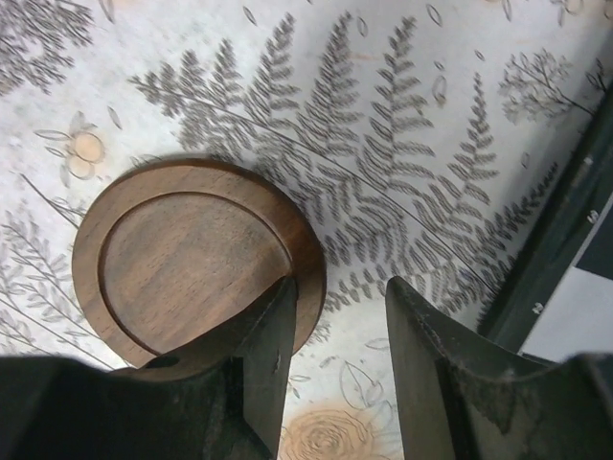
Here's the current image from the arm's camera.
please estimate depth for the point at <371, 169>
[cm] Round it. 14
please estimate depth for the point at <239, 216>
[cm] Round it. 14
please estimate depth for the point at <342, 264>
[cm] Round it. 16
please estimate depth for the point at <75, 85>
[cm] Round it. 14
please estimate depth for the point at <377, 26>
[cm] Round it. 13
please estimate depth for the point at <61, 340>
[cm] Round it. 17
